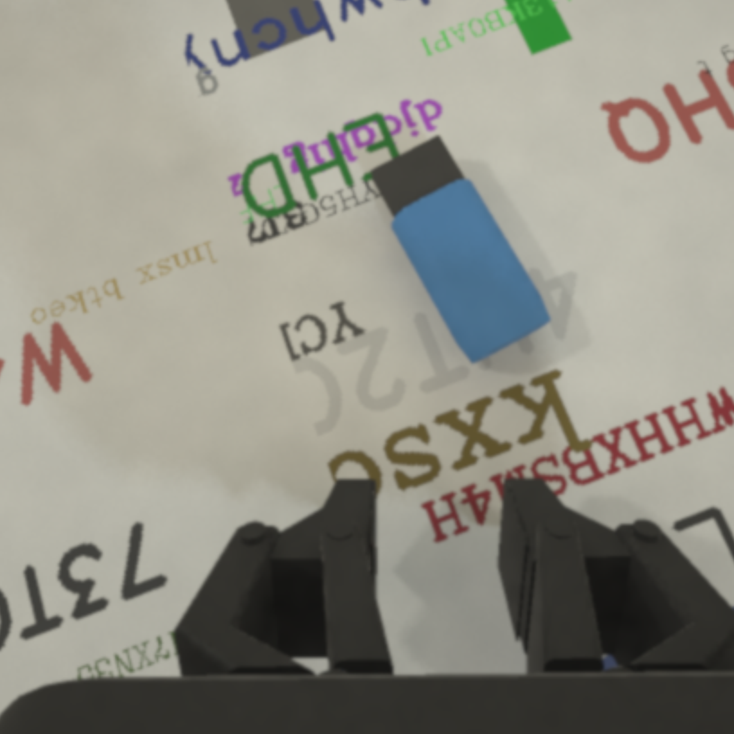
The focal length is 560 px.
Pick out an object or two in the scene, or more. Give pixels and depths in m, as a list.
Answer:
- plug (459, 250): 0.129 m

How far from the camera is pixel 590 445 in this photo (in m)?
0.133

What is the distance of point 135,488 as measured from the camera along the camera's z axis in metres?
0.145

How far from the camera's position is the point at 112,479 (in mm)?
146

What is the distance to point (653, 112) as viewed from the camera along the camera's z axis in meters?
0.141

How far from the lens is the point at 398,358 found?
14.1cm

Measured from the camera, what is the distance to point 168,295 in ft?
0.493

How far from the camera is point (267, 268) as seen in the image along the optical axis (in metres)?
0.148

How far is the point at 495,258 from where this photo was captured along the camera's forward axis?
0.421ft

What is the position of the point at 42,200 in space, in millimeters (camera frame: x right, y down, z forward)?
(-89, -46, 158)

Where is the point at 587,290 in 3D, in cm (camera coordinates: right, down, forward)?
(5.5, -1.9, 13.8)
